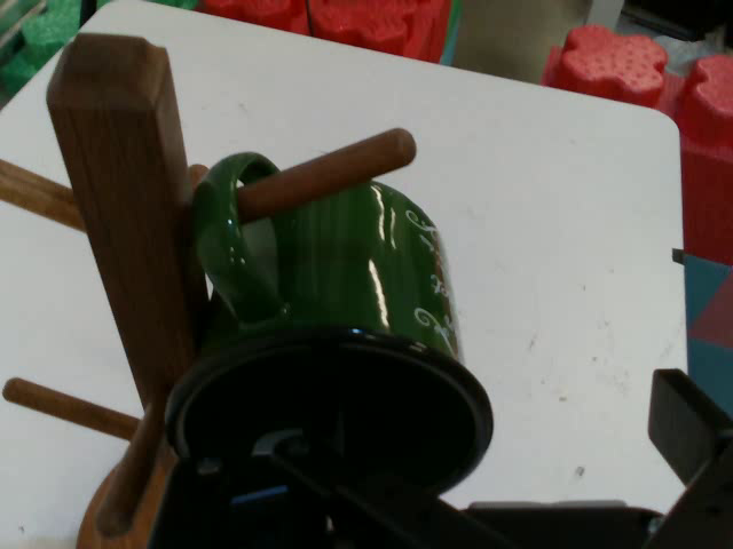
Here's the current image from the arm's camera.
Input: how long is the peg
(Unit: centimetres) Just the number.
Output: 4.5
Input: The mug at column 345, row 287 is how far from the upright post at column 127, row 195? (Unit: centimetres) Just the number.
Output: 5.7
